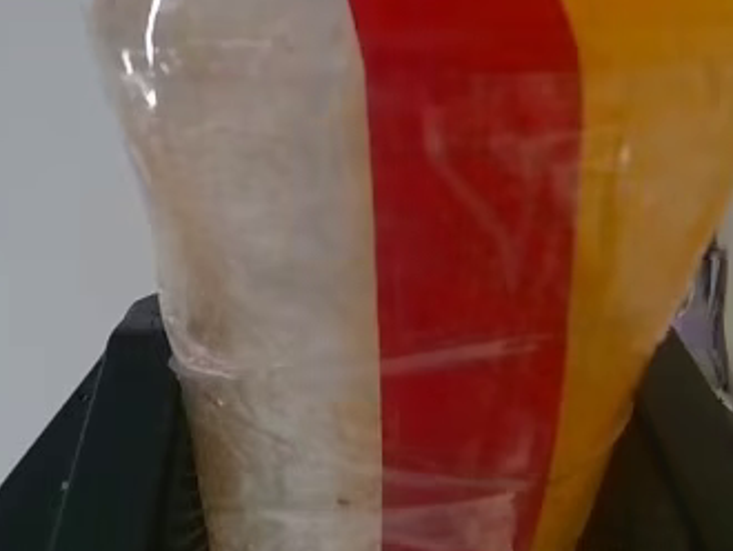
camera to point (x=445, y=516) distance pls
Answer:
7.0 cm
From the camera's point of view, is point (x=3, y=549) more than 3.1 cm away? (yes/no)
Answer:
yes
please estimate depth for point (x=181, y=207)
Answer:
6.2 cm
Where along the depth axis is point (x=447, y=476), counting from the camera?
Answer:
6.7 cm
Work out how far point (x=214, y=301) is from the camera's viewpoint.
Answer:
6.4 cm
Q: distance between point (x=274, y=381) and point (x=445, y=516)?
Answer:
1.8 cm
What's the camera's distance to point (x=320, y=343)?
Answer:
6.2 cm
